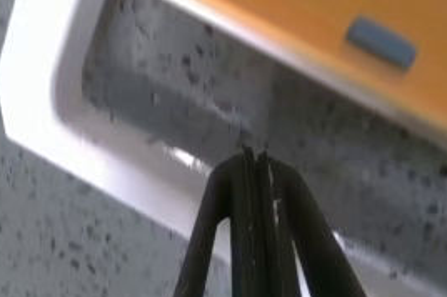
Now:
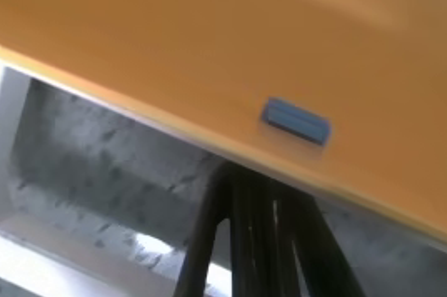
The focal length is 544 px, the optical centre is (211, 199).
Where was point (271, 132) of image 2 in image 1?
moved
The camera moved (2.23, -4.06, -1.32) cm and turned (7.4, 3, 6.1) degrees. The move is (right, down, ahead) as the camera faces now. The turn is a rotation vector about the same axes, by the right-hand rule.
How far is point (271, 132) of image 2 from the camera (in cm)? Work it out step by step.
In image 1: it moved, so can't triangulate
Depth ≈ 10.9 cm
